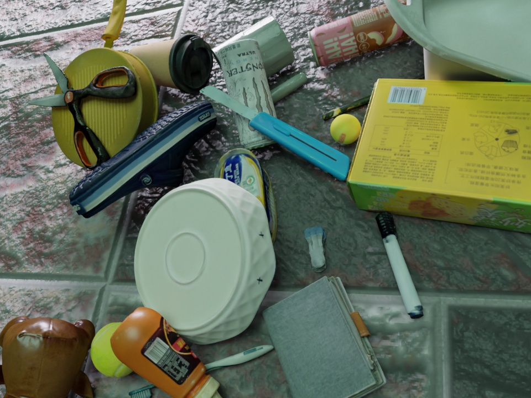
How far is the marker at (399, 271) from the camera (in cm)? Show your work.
Opposite edges: (382, 212), (417, 318)
Real size parallel to the image plane ~ 12.8 cm
Apparent size = sqrt((417 - 382)**2 + (318 - 212)**2) = 112 px
Focal length ~ 510 px
Distance from the camera = focal length * real size / apparent size = 510 * 12.8 / 112 = 58.3 cm
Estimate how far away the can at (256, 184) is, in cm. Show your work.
Opposite edges: (218, 160), (277, 226)
Real size parallel to the image plane ~ 11.7 cm
Apparent size = sqrt((277 - 218)**2 + (226 - 160)**2) = 89 px
Distance from the camera = focal length * real size / apparent size = 510 * 11.7 / 89 = 67.0 cm
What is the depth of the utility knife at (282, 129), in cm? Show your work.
Opposite edges: (205, 87), (348, 171)
Real size parallel to the image plane ~ 21.9 cm
Apparent size = sqrt((348 - 205)**2 + (171 - 87)**2) = 166 px
Distance from the camera = focal length * real size / apparent size = 510 * 21.9 / 166 = 67.3 cm
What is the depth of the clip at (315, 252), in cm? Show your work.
Opposite edges: (313, 226), (322, 271)
Real size parallel to the image plane ~ 5.6 cm
Apparent size = sqrt((322 - 313)**2 + (271 - 226)**2) = 46 px
Distance from the camera = focal length * real size / apparent size = 510 * 5.6 / 46 = 62.1 cm
